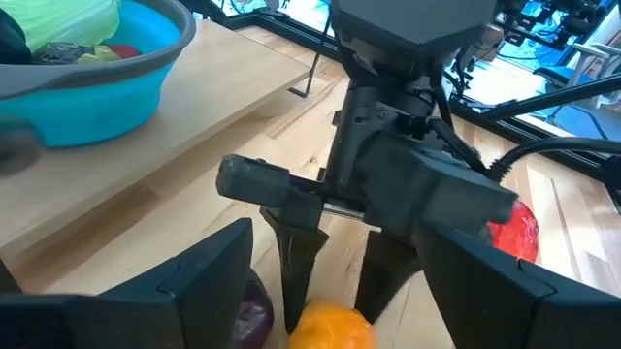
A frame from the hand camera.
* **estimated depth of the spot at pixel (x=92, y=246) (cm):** 22.9
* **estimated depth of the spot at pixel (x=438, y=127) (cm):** 17.6
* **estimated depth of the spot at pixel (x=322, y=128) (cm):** 43.1
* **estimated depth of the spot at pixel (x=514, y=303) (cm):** 6.3
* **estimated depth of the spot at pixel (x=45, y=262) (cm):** 21.3
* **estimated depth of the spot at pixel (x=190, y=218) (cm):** 26.9
